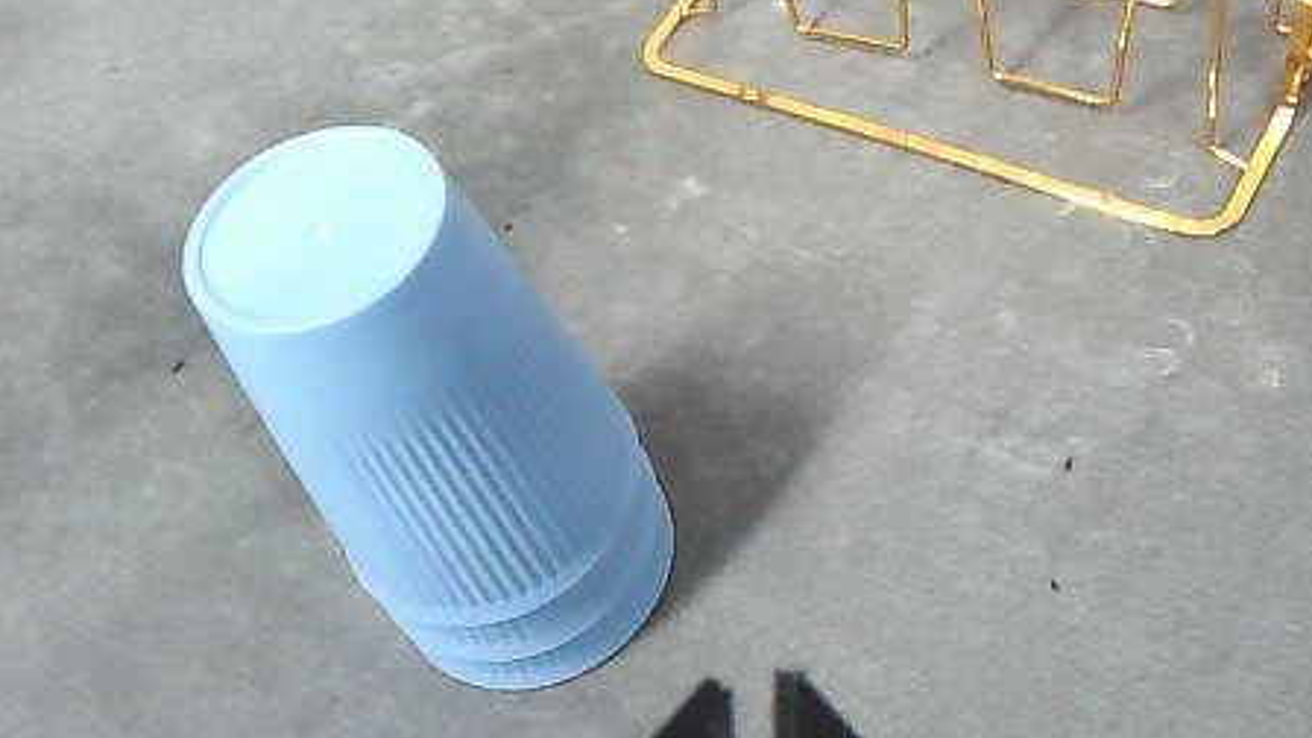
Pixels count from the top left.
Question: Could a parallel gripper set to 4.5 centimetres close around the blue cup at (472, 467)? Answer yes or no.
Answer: no

